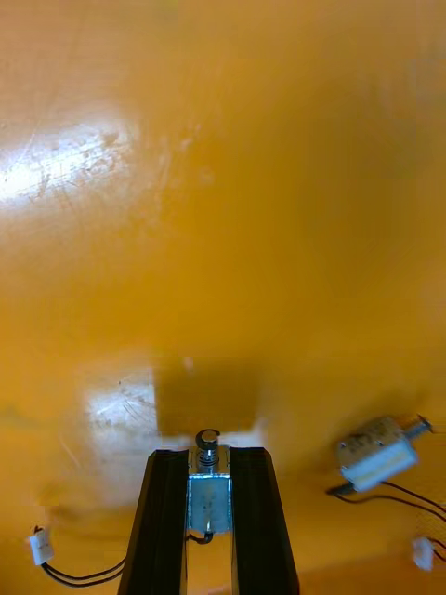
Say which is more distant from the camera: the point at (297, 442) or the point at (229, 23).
the point at (297, 442)
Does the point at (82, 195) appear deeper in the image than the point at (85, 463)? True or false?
false
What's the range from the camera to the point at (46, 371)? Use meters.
0.100m
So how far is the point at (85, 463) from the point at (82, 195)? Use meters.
0.082m
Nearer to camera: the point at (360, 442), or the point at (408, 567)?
the point at (360, 442)
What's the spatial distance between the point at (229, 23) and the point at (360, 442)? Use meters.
0.113m
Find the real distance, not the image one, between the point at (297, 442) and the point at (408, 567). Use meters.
0.070m
